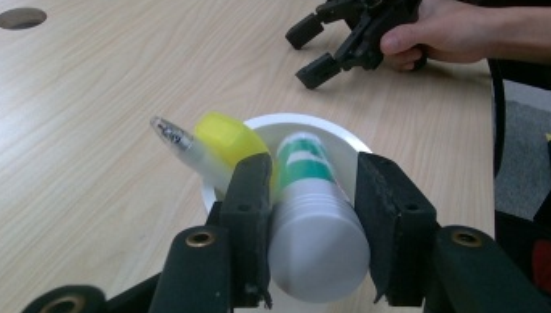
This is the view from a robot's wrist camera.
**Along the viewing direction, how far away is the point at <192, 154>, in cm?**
about 13.3 centimeters

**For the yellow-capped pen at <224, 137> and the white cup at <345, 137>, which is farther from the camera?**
the white cup

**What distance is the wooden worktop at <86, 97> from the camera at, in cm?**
about 32.4 centimeters

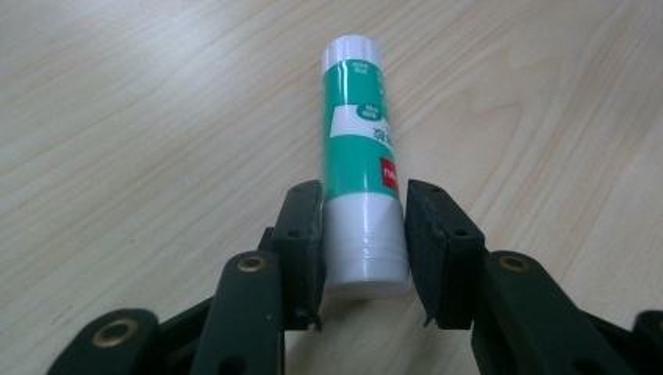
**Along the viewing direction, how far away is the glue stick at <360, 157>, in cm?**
about 9.7 centimeters

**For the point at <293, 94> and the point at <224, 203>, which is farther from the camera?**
the point at <293, 94>

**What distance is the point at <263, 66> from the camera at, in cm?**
about 16.2 centimeters

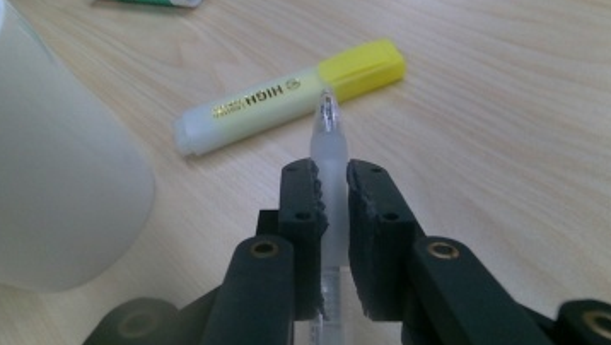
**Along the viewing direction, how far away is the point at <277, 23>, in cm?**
about 23.6 centimeters

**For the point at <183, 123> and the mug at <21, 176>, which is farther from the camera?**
the point at <183, 123>

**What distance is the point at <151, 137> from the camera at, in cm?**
about 20.1 centimeters

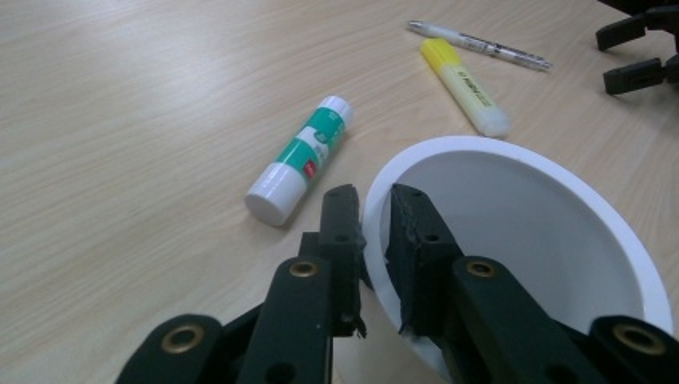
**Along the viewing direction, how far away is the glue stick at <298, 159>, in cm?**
about 20.1 centimeters

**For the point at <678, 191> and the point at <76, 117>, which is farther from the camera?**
the point at <678, 191>

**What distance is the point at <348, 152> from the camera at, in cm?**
about 24.3 centimeters

